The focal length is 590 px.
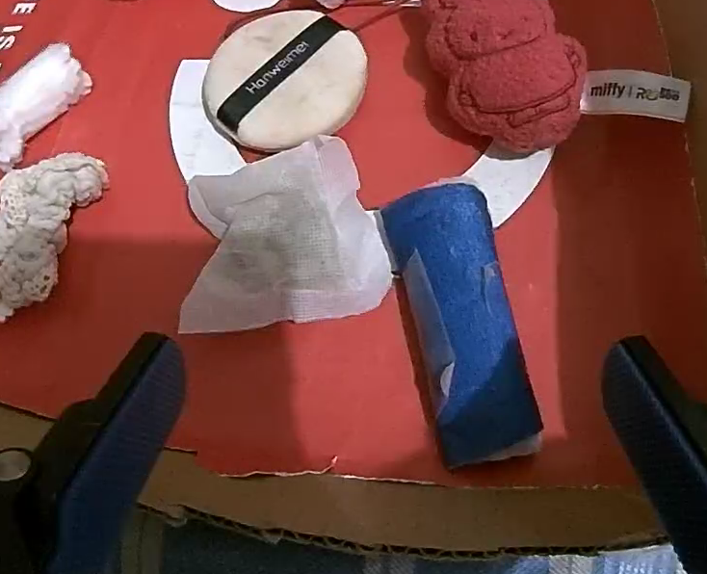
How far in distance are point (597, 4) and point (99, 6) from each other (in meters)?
0.21

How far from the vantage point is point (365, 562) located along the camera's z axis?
145 millimetres

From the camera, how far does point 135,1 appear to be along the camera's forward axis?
21.9cm

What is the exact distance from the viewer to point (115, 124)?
0.649 feet

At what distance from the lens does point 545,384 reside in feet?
0.51

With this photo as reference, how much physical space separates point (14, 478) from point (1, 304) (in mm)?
114

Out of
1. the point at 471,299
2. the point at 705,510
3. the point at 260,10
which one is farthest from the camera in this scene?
the point at 260,10

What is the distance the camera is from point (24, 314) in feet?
0.57

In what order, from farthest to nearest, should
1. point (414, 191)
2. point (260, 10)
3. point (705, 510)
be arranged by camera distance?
point (260, 10) → point (414, 191) → point (705, 510)

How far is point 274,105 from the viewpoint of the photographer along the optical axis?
181 millimetres

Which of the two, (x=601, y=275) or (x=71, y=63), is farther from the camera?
(x=71, y=63)

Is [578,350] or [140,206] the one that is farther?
[140,206]

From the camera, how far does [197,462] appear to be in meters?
0.15

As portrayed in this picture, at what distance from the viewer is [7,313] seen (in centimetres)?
16.8

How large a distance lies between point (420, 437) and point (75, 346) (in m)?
0.11

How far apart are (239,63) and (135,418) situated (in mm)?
134

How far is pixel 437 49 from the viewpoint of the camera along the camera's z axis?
17.5 cm

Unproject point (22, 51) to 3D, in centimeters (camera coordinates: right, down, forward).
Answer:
(-15.0, -9.7, 21.9)

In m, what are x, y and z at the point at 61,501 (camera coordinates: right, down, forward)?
(-0.040, 0.031, 0.071)

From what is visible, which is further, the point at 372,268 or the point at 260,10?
the point at 260,10

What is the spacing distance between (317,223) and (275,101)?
0.163 ft

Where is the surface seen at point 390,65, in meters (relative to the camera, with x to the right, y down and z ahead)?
(0.013, -0.077, 0.197)

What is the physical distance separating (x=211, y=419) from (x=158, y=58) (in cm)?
13.6
